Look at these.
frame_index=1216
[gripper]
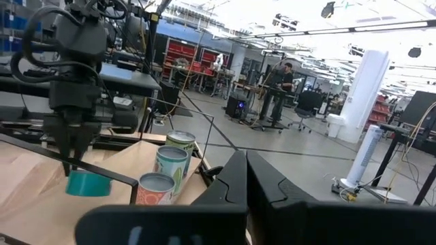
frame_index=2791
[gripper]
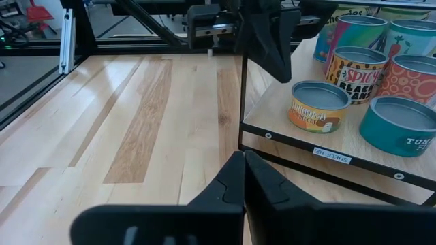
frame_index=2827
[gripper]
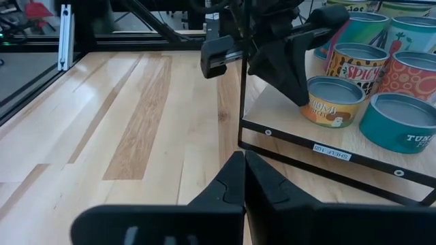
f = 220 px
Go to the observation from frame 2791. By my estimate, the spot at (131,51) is 2 feet from the camera.
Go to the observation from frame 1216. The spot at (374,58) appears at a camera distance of 13 feet.
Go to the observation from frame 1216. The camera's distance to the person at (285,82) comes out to 16 feet.
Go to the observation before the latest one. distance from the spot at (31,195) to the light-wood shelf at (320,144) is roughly 1 foot
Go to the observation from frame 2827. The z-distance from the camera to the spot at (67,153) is 1 foot.
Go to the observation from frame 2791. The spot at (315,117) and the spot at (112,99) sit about 1 foot from each other.
